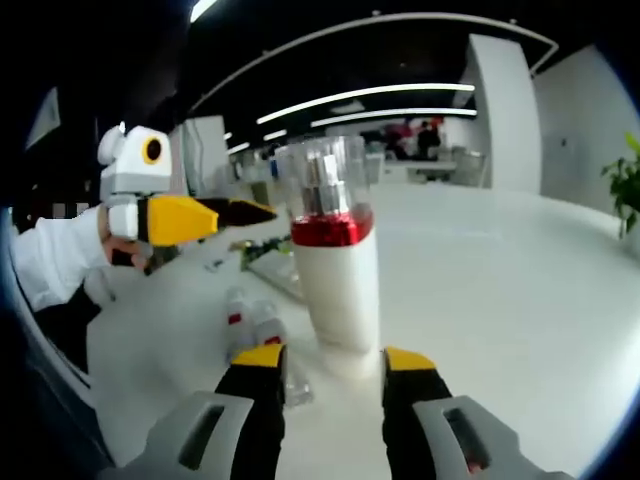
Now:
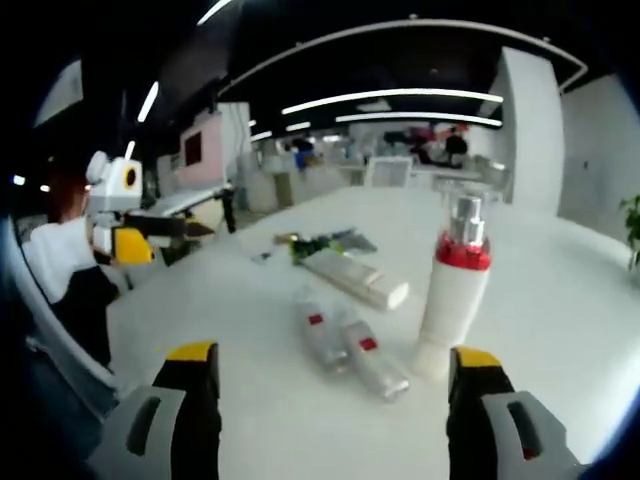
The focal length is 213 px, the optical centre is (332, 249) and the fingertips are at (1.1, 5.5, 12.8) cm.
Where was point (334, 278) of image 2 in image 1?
[272, 279]
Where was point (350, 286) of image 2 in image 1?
[284, 286]
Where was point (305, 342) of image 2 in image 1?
[226, 344]
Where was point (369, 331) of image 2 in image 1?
[280, 329]
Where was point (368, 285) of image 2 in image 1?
[295, 282]
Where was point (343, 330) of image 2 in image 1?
[255, 329]
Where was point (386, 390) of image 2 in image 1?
[287, 396]
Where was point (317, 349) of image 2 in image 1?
[230, 350]
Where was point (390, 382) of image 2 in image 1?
[293, 387]
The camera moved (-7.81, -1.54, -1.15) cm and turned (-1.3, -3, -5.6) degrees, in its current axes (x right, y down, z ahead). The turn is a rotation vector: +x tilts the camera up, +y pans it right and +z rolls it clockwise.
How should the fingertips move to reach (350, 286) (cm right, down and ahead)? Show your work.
In image 1: (284, 286)
Lens distortion: small
Corrected for the turn = (284, 286) rotated by (1.3, 3, 5.6) degrees = (293, 276)
Shift in x = 293 - 350 = -57 px
Pixels from centre = 293 - 332 = -39 px
Depth = (focal length * move right - pixels from centre * move ahead) / shift = (213 * (-7.81) - (-39) * (-1.15)) / (-57) = (-1663.53 - 44.85) / (-57) = -1708.38 / (-57) = 30.0 cm
Right of the camera = (x - centre x) * depth / focal length = (350 - 332) * 30.0 / 213 = 2.5 cm
Down from the camera = (y - centre y) * depth / focal length = (286 - 249) * 30.0 / 213 = 5.2 cm
Offset = (right, down, depth) - fingertips = (2.5, 5.2, 30.0) - (1.1, 5.5, 12.8) = (1.4, -0.3, 17.2) cm
Between the fingers? no
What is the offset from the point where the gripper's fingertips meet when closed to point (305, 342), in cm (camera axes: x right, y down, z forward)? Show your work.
In image 1: (226, 344)
Lens distortion: too large to triangulate
Depth: about 21.3 cm
Right of the camera: about -3.0 cm
Down from the camera: about 10.0 cm
Offset = (right, down, depth) - fingertips = (-3.0, 10.0, 21.3) - (1.1, 5.5, 12.8) = (-4.1, 4.5, 8.5) cm
Between the fingers? no
